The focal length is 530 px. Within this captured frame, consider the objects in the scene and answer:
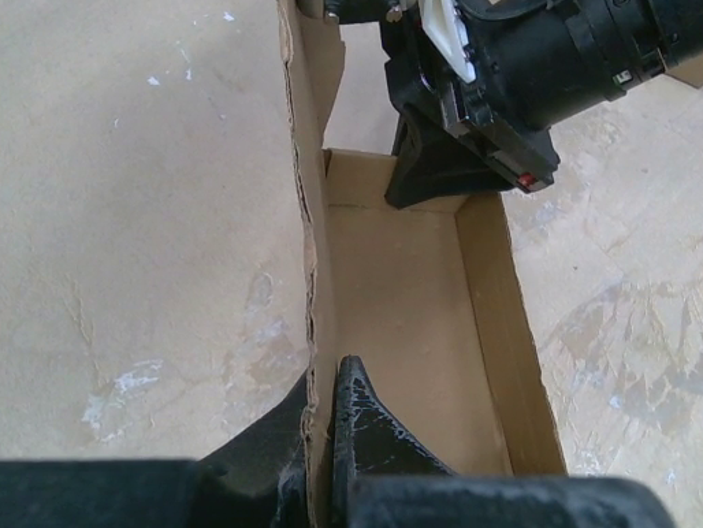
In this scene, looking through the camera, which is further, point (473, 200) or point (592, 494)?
point (473, 200)

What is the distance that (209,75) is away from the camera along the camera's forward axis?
34.5cm

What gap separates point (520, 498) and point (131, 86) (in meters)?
0.35

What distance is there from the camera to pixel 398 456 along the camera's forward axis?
80 mm

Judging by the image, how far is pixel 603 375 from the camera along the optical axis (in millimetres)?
325

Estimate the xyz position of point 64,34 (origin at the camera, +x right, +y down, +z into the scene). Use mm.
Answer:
(-177, -142, 336)

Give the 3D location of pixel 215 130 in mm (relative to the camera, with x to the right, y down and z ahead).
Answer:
(-84, -82, 332)

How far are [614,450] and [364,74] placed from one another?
0.29 m

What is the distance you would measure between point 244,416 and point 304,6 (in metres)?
0.20

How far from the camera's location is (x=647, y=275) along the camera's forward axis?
357mm

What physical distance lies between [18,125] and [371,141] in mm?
208

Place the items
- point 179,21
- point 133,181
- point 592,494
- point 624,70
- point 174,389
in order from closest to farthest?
point 592,494 < point 624,70 < point 174,389 < point 133,181 < point 179,21

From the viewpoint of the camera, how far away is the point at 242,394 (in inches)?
11.10

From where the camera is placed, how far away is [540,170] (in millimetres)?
243

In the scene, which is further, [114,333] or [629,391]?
[629,391]

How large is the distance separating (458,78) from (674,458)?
273 mm

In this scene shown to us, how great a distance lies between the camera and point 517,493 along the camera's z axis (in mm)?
31

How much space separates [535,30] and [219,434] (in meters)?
0.23

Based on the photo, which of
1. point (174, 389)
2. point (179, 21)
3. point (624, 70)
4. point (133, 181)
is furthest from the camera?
point (179, 21)

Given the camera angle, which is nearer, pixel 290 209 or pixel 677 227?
pixel 290 209

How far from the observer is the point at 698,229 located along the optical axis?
379 millimetres

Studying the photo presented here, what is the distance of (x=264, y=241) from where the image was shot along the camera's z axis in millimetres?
314

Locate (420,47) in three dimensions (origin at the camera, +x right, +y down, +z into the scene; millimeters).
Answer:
(27, -83, 206)
